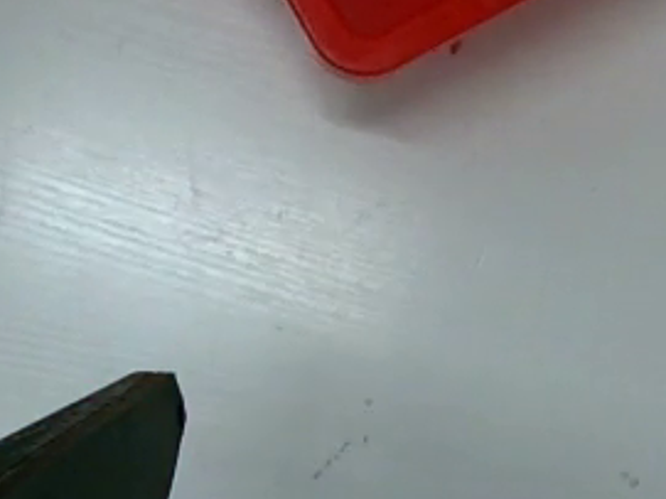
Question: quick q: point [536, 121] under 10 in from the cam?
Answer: No

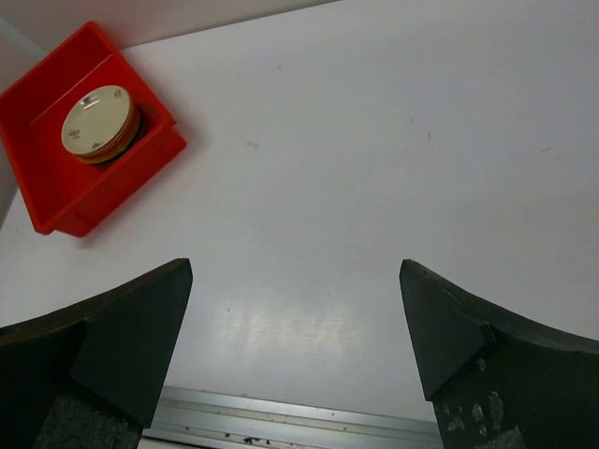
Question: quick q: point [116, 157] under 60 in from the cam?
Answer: Yes

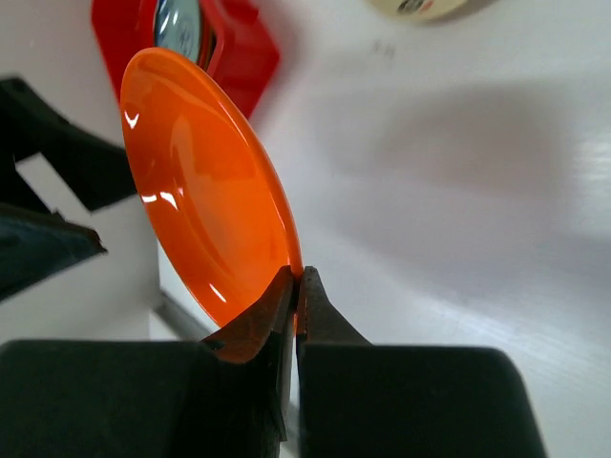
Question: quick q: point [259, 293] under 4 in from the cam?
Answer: No

